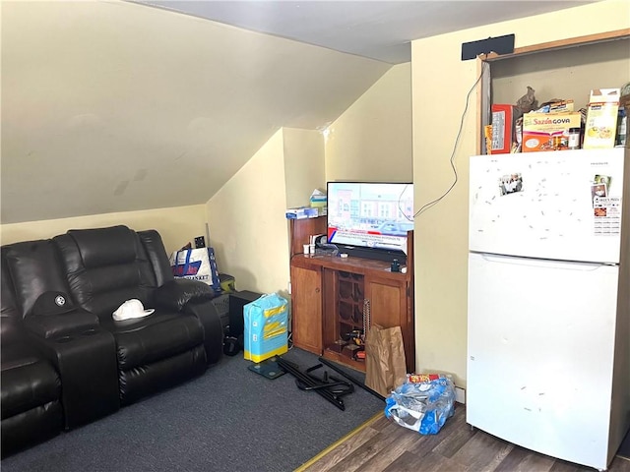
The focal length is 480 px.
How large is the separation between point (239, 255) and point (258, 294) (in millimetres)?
549

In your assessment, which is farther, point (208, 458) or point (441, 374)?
point (441, 374)

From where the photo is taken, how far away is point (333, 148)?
4121 mm

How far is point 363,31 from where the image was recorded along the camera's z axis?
2.64 m

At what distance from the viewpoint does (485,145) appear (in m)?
2.59

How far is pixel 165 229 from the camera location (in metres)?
4.27

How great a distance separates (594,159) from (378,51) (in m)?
1.60

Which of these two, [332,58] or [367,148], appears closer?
[332,58]

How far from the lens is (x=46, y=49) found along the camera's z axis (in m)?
2.24

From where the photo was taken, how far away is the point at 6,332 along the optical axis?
2.86 meters

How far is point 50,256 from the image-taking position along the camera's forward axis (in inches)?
123

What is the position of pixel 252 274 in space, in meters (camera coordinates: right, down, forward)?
(-0.55, 0.34, 4.24)

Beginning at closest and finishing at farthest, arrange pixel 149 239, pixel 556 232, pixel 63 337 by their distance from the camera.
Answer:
pixel 556 232 < pixel 63 337 < pixel 149 239

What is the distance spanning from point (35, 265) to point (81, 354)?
2.63 feet

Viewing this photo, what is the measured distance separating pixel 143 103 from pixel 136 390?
1724mm

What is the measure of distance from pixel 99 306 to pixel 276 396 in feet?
4.39

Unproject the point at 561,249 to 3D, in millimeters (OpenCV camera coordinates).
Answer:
(1108, 60, 2156)

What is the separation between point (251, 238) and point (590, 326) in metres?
2.74

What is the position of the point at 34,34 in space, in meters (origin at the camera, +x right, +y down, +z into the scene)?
(-1.25, -0.90, 2.13)

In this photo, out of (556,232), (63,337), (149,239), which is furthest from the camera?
(149,239)

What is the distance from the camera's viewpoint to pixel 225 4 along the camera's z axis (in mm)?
2170

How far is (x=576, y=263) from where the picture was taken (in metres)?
2.13

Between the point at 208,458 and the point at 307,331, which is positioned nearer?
the point at 208,458
